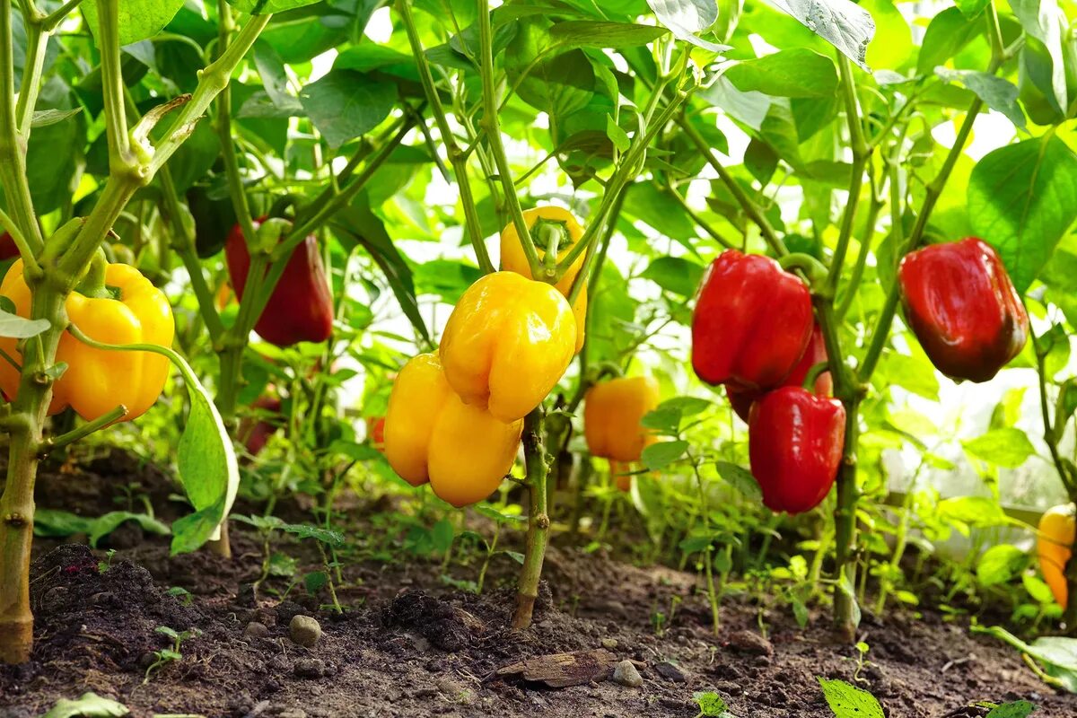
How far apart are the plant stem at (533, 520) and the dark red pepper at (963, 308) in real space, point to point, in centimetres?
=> Somewhere around 33.0 centimetres.
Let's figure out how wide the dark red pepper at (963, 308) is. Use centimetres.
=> Somewhere near 7.3 centimetres.
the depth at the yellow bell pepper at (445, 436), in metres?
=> Roughly 0.908 metres from the viewpoint.
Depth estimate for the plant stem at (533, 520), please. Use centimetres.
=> 92.0 centimetres, roughly.
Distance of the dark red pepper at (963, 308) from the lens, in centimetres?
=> Estimated at 101.5 centimetres.
